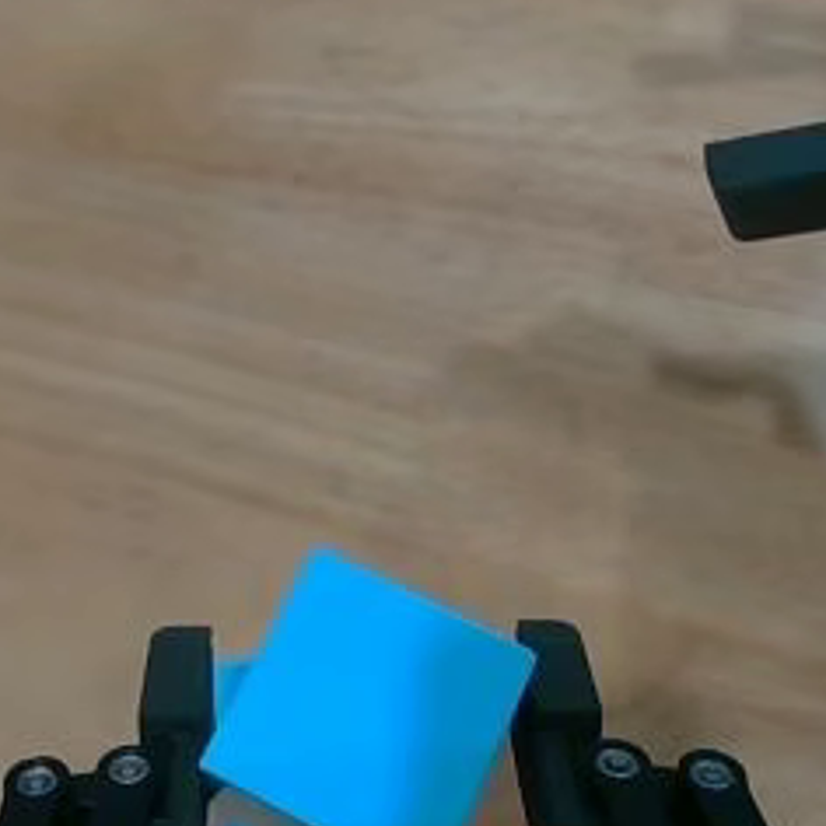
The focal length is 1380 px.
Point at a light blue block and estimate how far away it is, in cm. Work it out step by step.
Pixel: (358, 736)
Opposite edges: (247, 673), (485, 790)
Apparent size = sqrt((485 - 247)**2 + (790 - 673)**2) = 265 px
Physical size ~ 2.8 cm
Distance = focal length * physical size / apparent size = 1380 * 2.8 / 265 = 14.6 cm
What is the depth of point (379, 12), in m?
0.369
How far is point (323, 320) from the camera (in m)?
0.325
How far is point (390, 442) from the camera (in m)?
0.307
